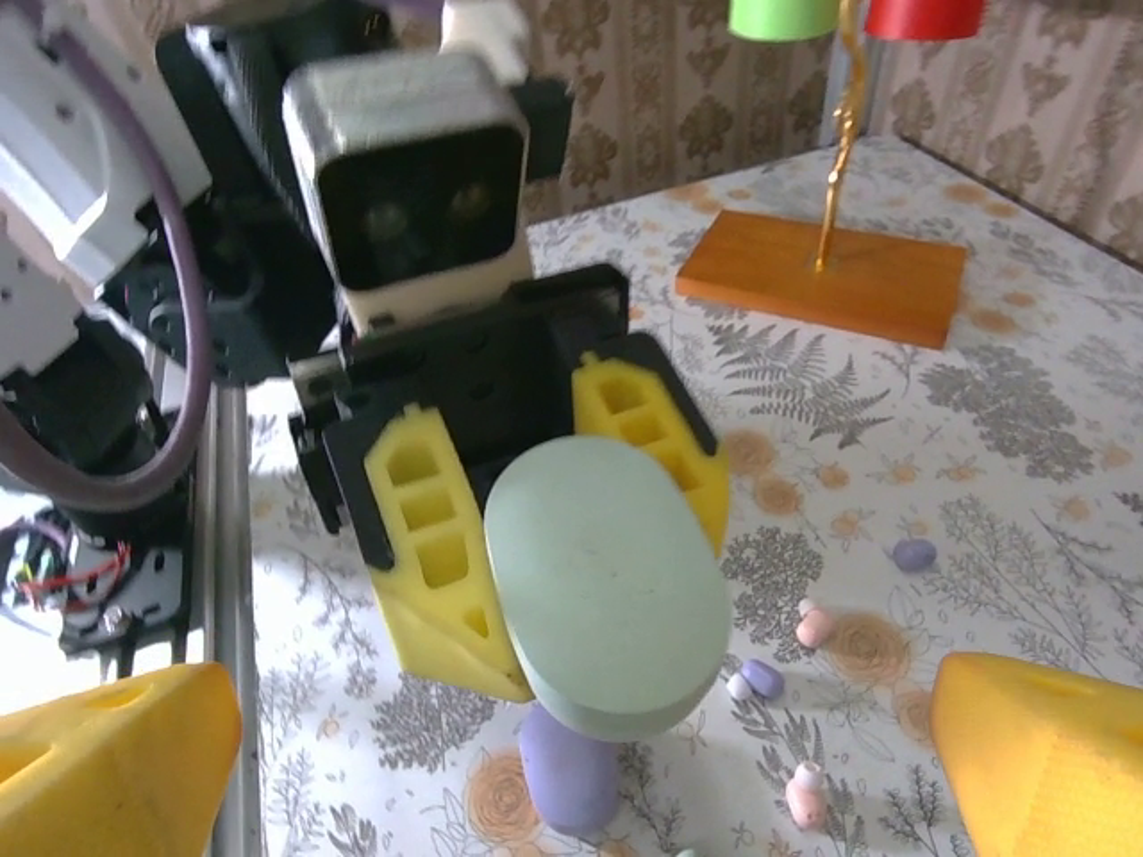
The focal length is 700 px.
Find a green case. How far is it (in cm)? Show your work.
Pixel: (608, 590)
Opposite edges: (560, 439), (658, 734)
Size in the image = sqrt((658 - 560)^2 + (734 - 439)^2) = 311 px
True size: about 5.9 cm
Depth = focal length * true size / size in the image = 700 * 5.9 / 311 = 13.3 cm
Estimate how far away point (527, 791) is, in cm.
32.7
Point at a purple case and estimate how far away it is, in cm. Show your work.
Pixel: (568, 772)
Opposite edges: (521, 755), (617, 802)
Size in the image = sqrt((617 - 521)^2 + (802 - 755)^2) = 107 px
True size: about 4.7 cm
Depth = focal length * true size / size in the image = 700 * 4.7 / 107 = 30.7 cm
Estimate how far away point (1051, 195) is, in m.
0.630
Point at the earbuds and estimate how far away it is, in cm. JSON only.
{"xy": [813, 625], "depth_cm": 35.8}
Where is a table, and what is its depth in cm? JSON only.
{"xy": [1108, 340], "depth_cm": 50.5}
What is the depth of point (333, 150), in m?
0.120
